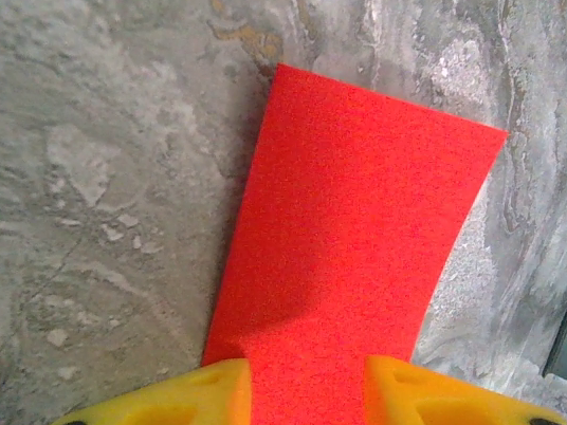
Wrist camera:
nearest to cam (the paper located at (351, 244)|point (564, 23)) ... The paper located at (351, 244).
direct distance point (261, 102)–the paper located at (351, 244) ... 1.3 inches.
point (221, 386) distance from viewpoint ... 2.9 inches.
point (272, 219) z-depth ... 3.0 inches.
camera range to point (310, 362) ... 3.6 inches.
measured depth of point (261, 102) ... 2.9 inches.
